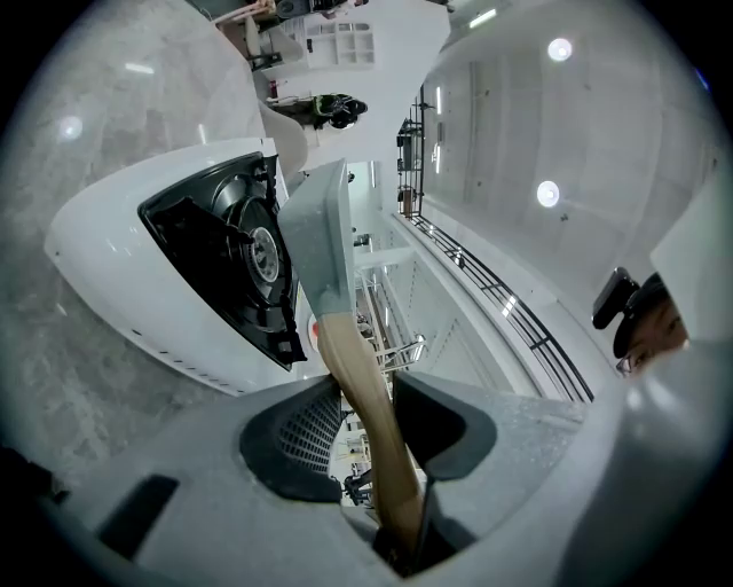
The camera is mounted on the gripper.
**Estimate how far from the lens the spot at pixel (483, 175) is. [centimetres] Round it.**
460 cm

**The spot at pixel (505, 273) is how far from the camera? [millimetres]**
4496 mm

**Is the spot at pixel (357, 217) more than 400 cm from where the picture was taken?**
yes

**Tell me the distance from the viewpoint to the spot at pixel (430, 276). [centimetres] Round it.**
288 cm

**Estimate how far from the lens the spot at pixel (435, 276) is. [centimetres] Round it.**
267 cm

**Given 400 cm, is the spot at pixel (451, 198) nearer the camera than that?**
no

